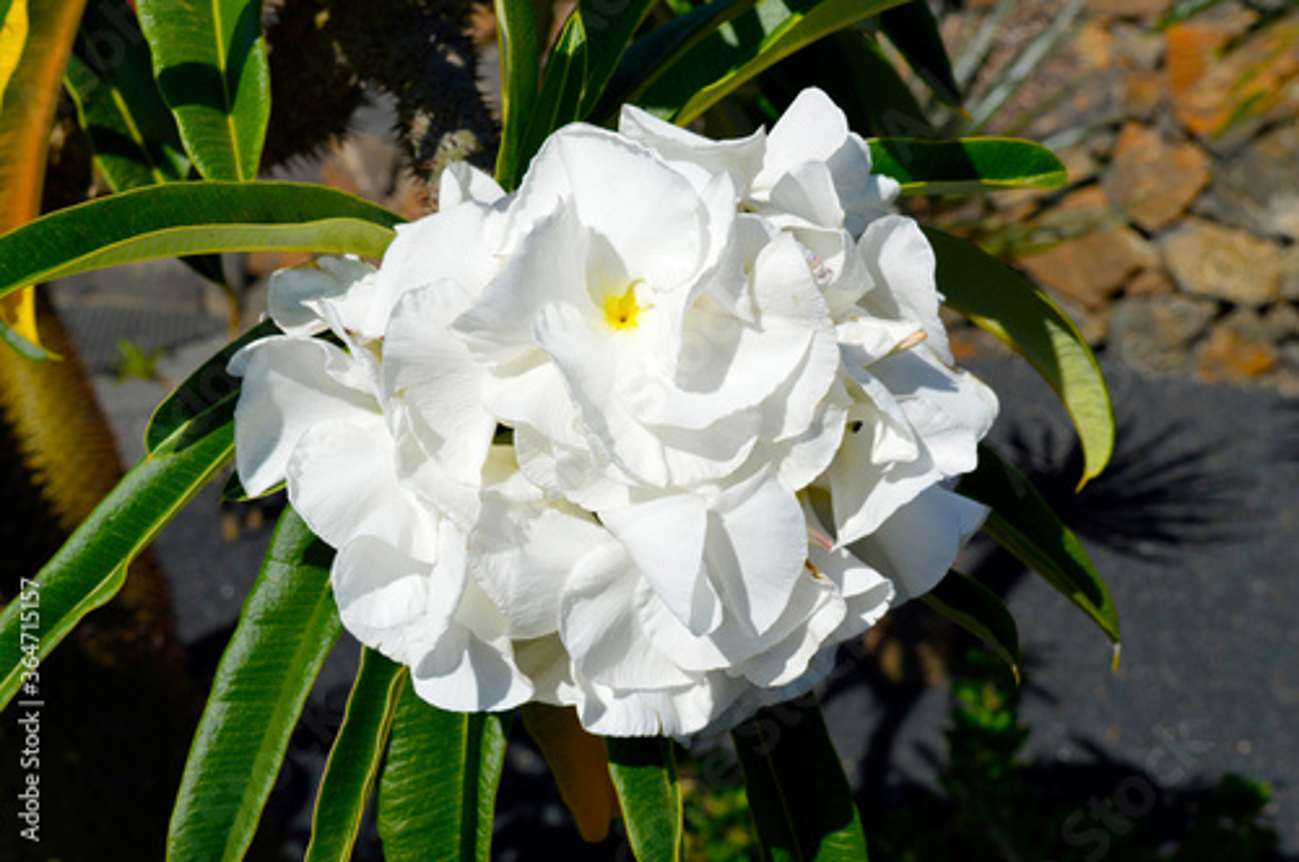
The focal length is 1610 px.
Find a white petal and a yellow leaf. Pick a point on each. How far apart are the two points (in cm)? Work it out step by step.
White petal: at (289, 403), depth ≈ 41.6 cm
Yellow leaf: at (575, 767), depth ≈ 51.1 cm
Gap in the image plane ≈ 13.3 cm
Depth gap = 51.1 - 41.6 = 9.5 cm
Distance = √(gap in the image plane² + depth gap²) = √(13.3² + 9.5²) = 16.3 cm
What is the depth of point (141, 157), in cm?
53.9
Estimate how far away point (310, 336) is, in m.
0.423
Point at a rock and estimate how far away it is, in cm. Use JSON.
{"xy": [1089, 266], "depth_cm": 167.3}
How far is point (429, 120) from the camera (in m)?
0.519
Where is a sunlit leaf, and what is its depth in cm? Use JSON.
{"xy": [1030, 338], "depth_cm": 50.3}
